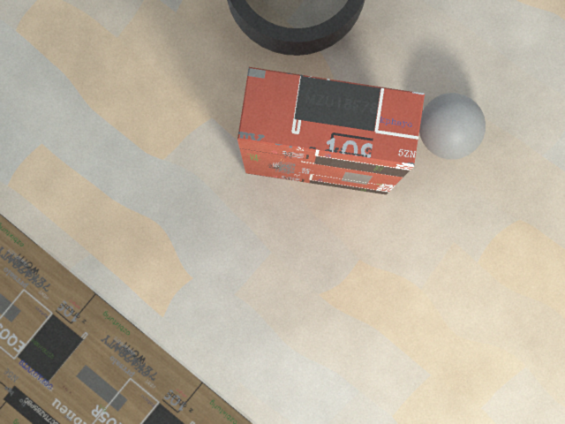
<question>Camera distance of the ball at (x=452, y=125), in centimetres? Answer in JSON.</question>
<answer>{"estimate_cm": 88.6}</answer>
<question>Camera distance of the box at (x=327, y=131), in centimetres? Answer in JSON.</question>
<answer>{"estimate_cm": 73.5}</answer>
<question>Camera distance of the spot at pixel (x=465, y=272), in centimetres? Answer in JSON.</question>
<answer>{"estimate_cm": 92.2}</answer>
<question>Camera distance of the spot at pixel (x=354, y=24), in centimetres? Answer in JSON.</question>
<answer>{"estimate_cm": 93.2}</answer>
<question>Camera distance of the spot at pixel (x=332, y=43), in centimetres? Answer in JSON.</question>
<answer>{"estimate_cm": 92.4}</answer>
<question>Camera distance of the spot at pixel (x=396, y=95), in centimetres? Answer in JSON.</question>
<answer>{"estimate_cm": 73.6}</answer>
